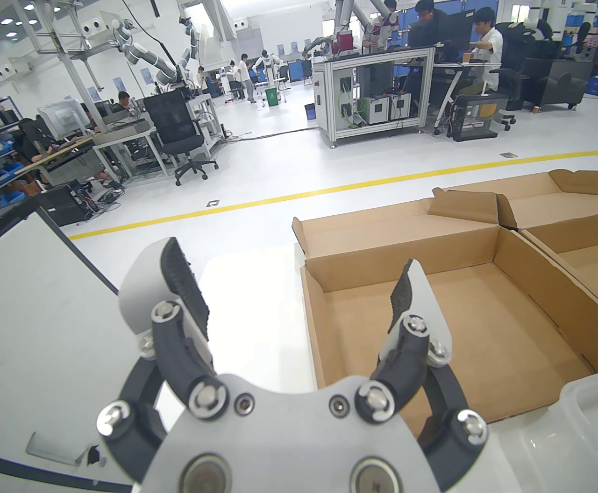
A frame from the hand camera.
In camera coordinates, the cardboard box at pixel x=467, y=327 has a depth of 11 inches.
Checking the point at x=391, y=465 against the point at x=259, y=13, the farther from the camera turns out to be the point at x=259, y=13.
The distance between the lens and the point at x=481, y=225 is 13 inches.
The point at x=449, y=67 has a depth from the camera of 94 inches.
The point at x=356, y=342 appears at a camera distance of 12 inches.
